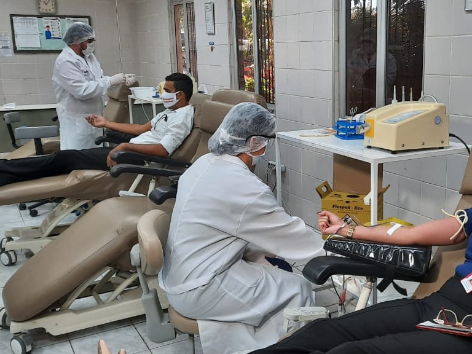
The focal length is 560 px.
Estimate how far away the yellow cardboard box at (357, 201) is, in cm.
287.5
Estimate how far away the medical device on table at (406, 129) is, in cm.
247.7
